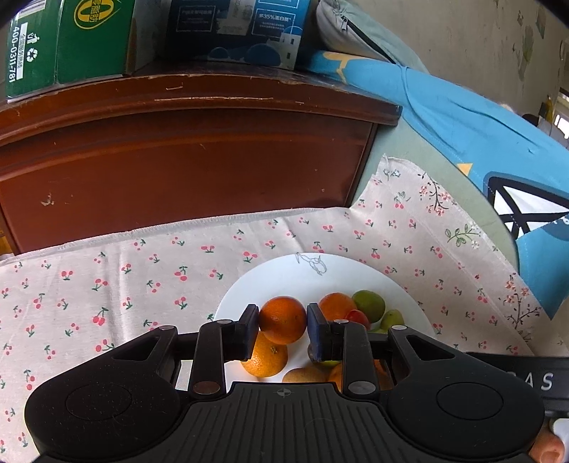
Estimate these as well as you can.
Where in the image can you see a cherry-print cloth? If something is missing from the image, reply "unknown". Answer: x=106, y=278
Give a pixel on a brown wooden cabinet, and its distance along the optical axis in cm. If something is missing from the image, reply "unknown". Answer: x=185, y=150, 21.6cm
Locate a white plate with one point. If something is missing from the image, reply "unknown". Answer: x=309, y=274
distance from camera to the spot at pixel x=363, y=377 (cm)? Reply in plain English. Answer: Seen from the camera, the spot at pixel x=363, y=377 lies at a depth of 6.5cm.
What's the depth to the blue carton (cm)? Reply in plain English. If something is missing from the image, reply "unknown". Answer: Relative to the camera, the blue carton sits at a depth of 31.6cm.
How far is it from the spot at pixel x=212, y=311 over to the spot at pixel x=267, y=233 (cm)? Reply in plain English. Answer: The spot at pixel x=212, y=311 and the spot at pixel x=267, y=233 sit about 12.0cm from each other.
